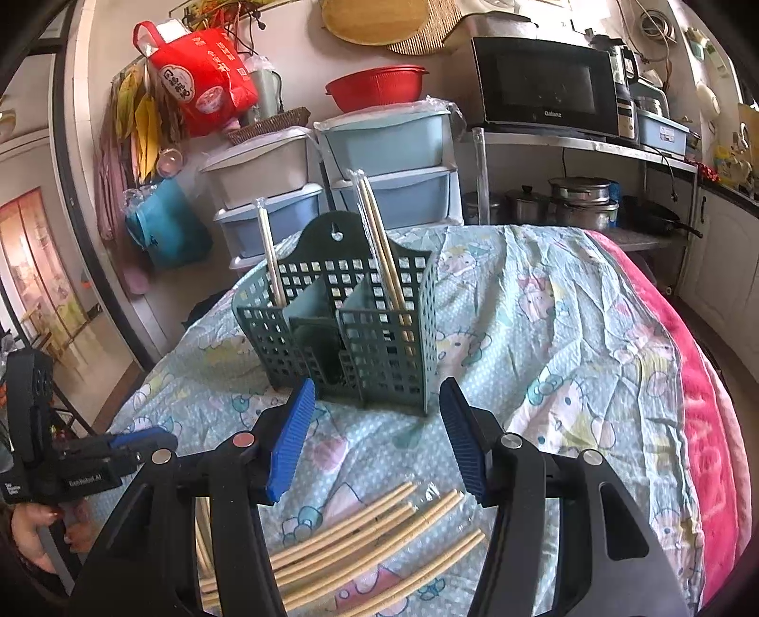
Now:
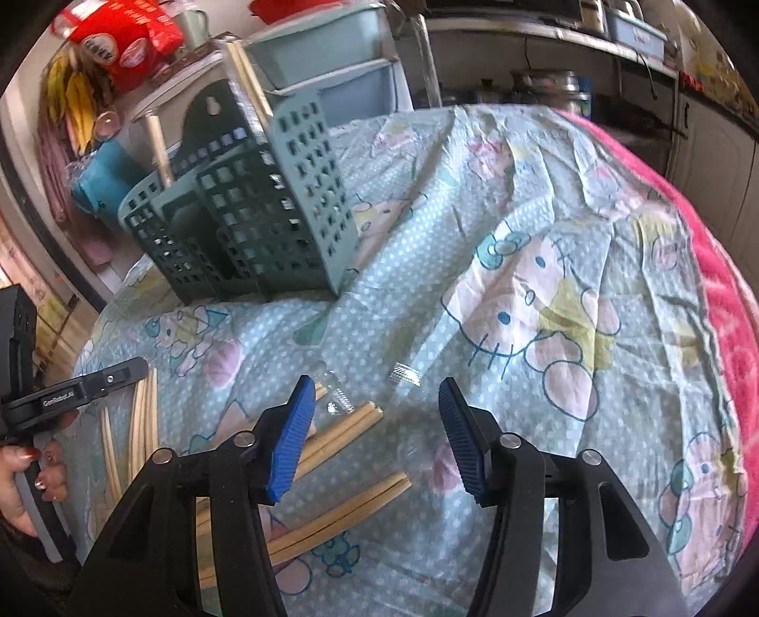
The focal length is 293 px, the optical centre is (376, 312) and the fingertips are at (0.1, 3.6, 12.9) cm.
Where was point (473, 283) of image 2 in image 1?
[523, 415]
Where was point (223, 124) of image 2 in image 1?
[342, 250]
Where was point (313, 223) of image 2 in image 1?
[425, 366]
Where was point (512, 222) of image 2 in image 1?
[551, 366]
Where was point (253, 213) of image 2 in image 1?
[378, 349]
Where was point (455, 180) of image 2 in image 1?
[510, 320]
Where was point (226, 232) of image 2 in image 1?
[349, 355]
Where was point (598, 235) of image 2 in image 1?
[610, 377]
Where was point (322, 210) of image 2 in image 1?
[427, 352]
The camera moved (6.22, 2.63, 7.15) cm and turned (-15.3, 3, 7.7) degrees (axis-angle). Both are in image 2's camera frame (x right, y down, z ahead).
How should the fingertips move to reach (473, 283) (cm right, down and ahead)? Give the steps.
Match in image 1: (523, 415)
Lens distortion: too large to triangulate
Depth ≈ 15.5 cm
Right of the camera ≈ 5.3 cm
Down from the camera ≈ -1.6 cm
From the fingertips = (right, down, depth) - fingertips = (5.3, -1.6, 15.5) - (0.1, 3.6, 12.9) = (5.2, -5.2, 2.6) cm
Between the fingers? no
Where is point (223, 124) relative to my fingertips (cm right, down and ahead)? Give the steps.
Match in image 1: (342, 250)
Lens distortion: too large to triangulate
Depth ≈ 16.7 cm
Right of the camera ≈ -11.8 cm
Down from the camera ≈ -14.5 cm
From the fingertips = (right, down, depth) - fingertips = (-11.8, -14.5, 16.7) - (0.1, 3.6, 12.9) = (-11.9, -18.1, 3.8) cm
Between the fingers? no
